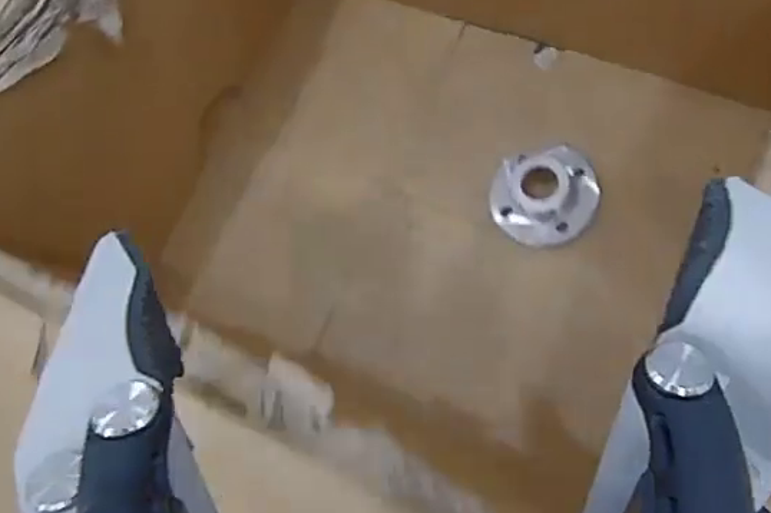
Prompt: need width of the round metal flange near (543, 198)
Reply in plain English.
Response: Looks like 58 mm.

